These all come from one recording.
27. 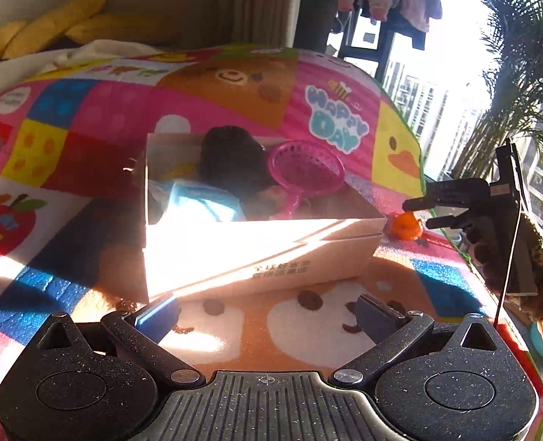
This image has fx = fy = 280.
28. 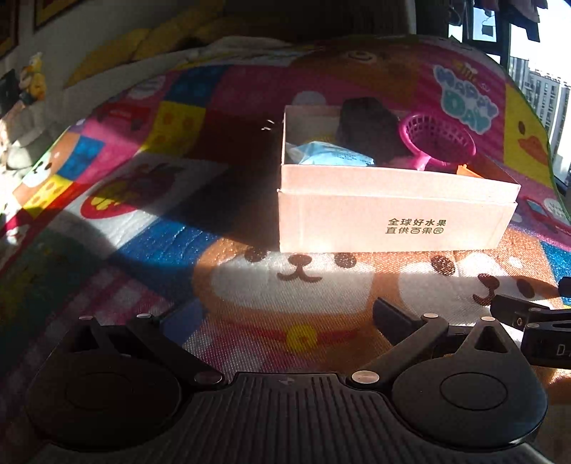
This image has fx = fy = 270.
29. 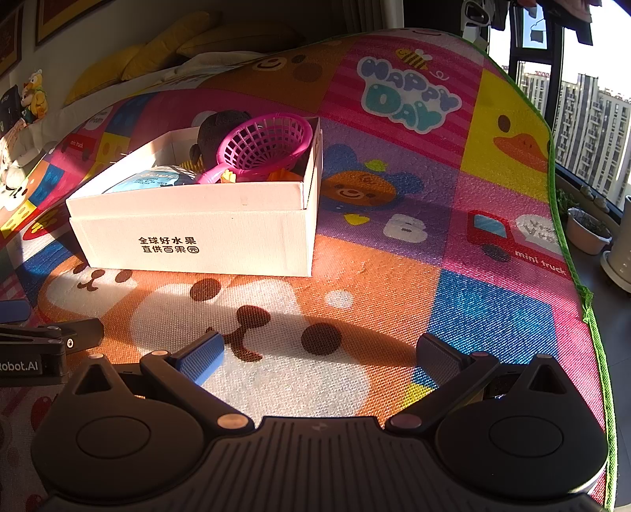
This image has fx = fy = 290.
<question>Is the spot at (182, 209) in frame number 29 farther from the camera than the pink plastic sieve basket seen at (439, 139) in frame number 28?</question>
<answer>nope</answer>
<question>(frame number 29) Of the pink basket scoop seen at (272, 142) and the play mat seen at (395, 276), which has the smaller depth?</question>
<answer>play mat</answer>
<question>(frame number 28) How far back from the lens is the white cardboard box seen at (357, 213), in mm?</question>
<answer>170</answer>
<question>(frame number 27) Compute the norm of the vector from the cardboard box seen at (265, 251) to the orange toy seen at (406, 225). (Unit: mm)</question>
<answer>245</answer>
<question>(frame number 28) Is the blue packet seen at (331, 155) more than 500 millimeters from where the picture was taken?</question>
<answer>nope</answer>
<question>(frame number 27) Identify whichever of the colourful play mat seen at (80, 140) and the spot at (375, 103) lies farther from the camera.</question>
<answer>spot at (375, 103)</answer>
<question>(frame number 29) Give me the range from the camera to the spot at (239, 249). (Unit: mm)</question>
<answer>180</answer>
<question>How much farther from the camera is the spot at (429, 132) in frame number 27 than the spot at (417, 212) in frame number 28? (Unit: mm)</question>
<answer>1942</answer>
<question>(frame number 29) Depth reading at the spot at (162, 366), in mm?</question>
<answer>73</answer>
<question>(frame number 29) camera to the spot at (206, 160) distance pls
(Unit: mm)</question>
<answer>265</answer>
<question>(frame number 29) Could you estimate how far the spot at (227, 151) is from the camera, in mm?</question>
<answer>233</answer>
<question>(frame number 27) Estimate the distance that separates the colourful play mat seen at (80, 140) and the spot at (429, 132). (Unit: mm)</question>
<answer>2568</answer>
